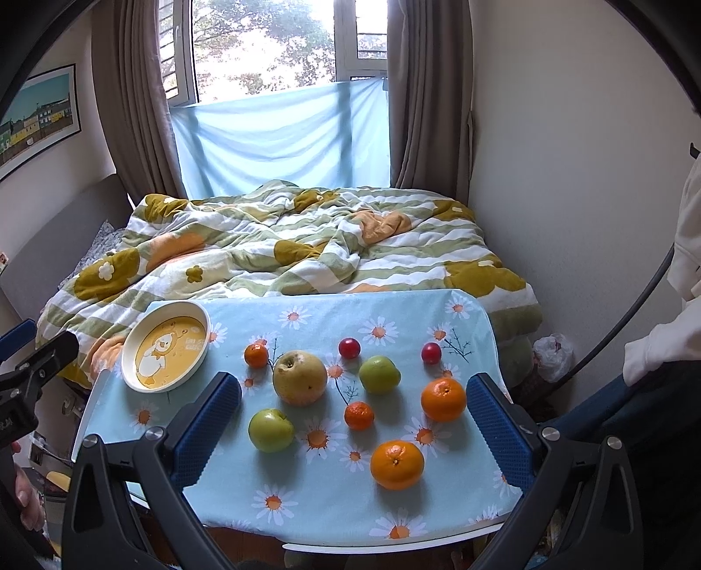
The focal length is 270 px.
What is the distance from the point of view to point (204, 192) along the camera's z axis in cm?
149.1

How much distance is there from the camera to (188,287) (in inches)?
31.11

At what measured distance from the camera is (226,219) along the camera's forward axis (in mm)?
984

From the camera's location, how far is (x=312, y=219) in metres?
1.104

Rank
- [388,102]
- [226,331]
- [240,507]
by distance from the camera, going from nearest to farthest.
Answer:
[240,507], [226,331], [388,102]

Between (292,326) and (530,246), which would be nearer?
(292,326)

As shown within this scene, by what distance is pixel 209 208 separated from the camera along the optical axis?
1052mm

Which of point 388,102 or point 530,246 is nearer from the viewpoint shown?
point 530,246

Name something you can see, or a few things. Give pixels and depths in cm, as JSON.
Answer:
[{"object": "bowl", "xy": [165, 347], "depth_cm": 39.8}, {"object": "daisy-print tablecloth", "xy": [307, 504], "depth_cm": 24.0}]

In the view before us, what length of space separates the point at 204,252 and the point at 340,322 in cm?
69.8

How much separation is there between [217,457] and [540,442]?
1.173ft

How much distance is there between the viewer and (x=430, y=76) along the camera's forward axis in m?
0.943

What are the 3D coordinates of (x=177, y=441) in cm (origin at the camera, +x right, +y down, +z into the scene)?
(-5.5, 4.5, 6.4)

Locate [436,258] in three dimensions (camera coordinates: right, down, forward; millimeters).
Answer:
(284, -137, 863)

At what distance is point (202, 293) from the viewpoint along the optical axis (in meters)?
0.778

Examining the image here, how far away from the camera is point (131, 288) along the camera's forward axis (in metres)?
0.736

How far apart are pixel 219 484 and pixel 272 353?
21.7 centimetres

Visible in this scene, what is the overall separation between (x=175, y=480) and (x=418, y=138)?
1.502 metres
